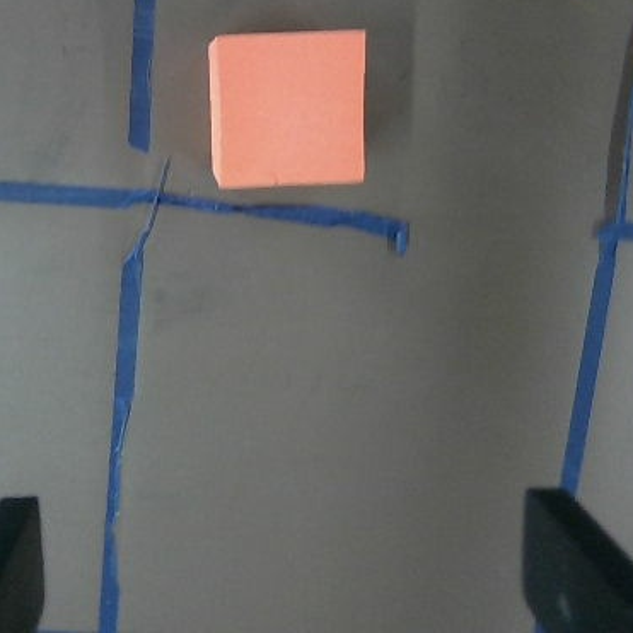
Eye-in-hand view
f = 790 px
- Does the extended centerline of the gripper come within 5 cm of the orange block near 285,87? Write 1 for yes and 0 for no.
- 0
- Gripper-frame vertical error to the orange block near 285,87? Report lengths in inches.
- 3.8 in up
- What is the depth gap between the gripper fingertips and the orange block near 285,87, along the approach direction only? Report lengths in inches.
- ~6.6 in
